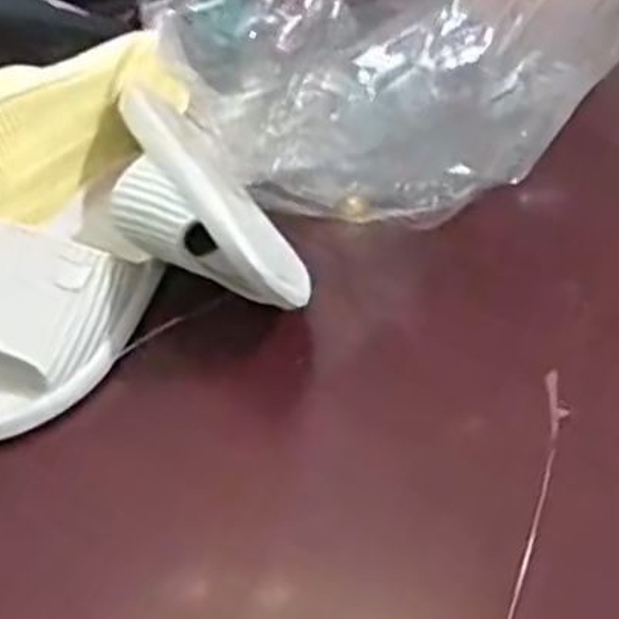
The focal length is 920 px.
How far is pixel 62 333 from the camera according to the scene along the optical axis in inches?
23.22

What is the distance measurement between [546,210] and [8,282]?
393 mm

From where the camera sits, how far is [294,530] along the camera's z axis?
604mm

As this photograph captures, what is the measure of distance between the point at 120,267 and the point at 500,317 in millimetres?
258

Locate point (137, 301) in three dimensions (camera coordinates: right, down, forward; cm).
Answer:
(-11.5, -0.5, 62.7)

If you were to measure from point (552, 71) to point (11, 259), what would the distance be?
1.407ft

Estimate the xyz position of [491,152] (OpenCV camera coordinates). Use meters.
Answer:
(0.139, -0.120, 0.703)

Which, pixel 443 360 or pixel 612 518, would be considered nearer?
pixel 612 518

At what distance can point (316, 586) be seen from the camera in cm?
59.9

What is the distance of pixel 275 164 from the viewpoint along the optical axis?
692 mm

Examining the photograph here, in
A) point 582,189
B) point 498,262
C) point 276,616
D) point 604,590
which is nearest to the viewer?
point 604,590

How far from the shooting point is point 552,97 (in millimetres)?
717

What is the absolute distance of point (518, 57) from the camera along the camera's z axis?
73.2cm

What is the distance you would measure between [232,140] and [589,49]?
0.951 feet

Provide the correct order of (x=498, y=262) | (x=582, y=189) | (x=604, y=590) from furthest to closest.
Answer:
(x=582, y=189) → (x=498, y=262) → (x=604, y=590)

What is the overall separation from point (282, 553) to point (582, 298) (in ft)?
0.898

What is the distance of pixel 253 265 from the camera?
554mm

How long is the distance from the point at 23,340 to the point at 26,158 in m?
0.159

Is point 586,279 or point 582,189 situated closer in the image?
point 586,279

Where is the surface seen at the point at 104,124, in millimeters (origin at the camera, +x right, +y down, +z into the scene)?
(-156, -141, 728)

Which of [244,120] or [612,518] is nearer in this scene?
[612,518]

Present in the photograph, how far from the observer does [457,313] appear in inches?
24.75

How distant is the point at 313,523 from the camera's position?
1.990ft
